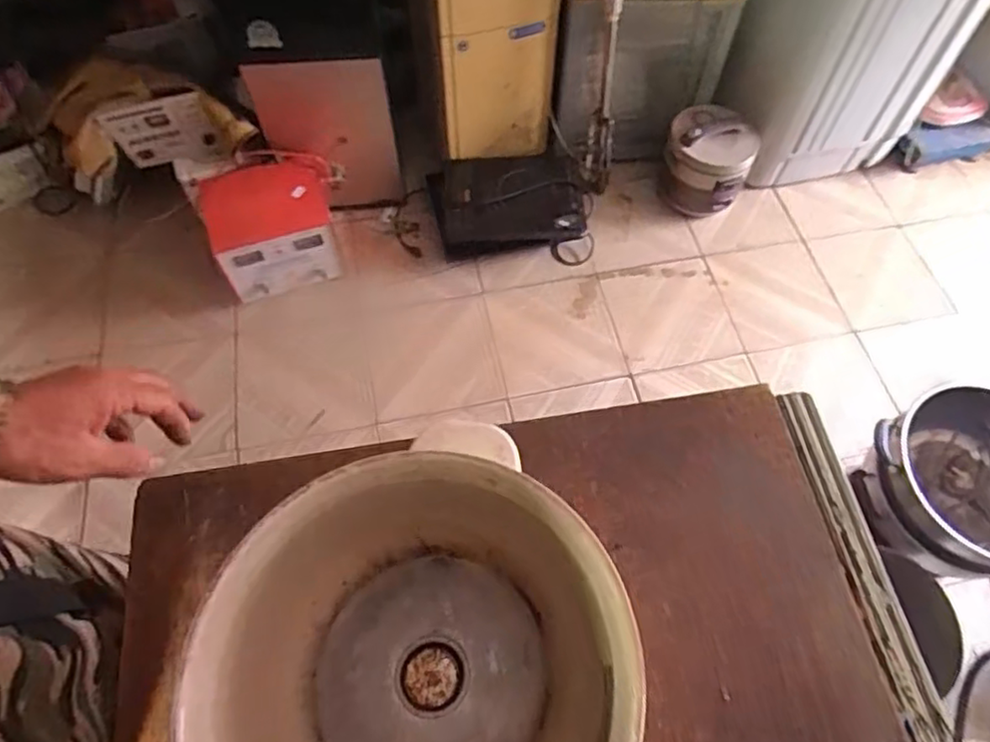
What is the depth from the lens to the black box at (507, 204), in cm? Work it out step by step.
Edge pixels: (432, 211), (586, 193)
Physical size across the line of sight ≈ 38.5 cm
Size in the image = sqrt((586 - 432)^2 + (211 - 193)^2) = 155 px
Focal length ≈ 660 px
Distance = focal length * physical size / size in the image = 660 * 38.5 / 155 = 163.9 cm
